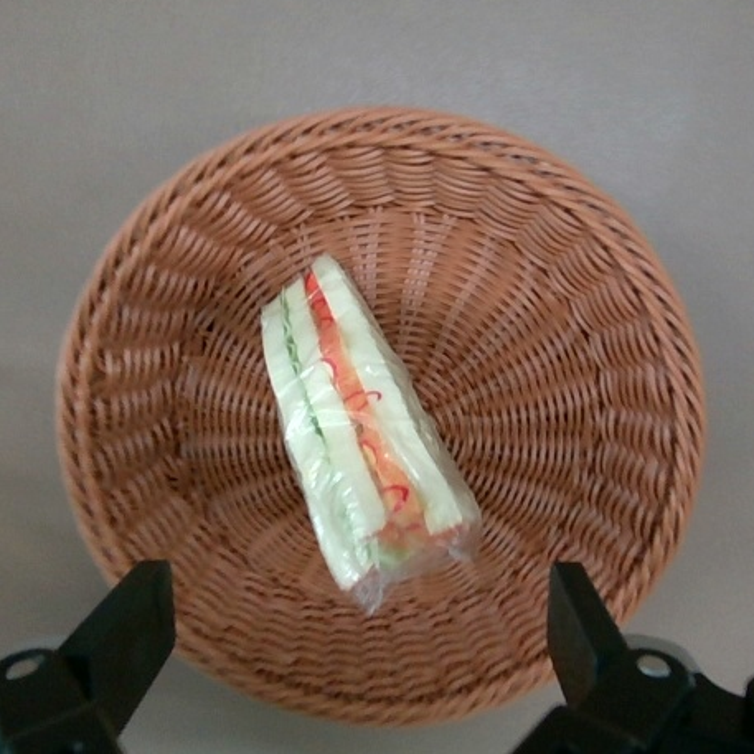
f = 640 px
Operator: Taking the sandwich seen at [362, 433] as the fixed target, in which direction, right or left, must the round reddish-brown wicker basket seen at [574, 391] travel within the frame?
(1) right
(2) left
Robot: 2
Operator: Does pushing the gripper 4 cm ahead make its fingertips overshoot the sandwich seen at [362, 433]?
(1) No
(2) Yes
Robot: 1
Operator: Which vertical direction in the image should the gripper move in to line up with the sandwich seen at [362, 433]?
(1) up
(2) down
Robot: 1
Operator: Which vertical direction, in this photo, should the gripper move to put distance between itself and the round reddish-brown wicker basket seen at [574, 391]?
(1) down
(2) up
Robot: 1
